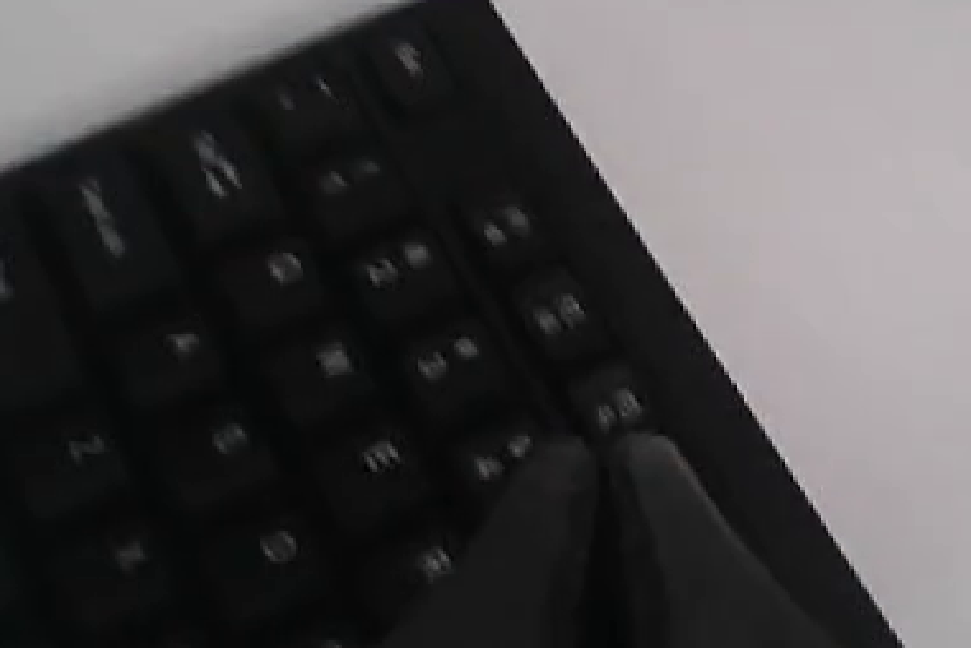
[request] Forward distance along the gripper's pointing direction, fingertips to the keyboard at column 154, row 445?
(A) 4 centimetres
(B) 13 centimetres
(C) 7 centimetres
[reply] (C) 7 centimetres
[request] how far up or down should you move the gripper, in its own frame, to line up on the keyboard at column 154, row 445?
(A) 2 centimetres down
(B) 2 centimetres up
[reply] (A) 2 centimetres down
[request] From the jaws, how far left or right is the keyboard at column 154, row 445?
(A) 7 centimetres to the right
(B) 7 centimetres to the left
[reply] (B) 7 centimetres to the left
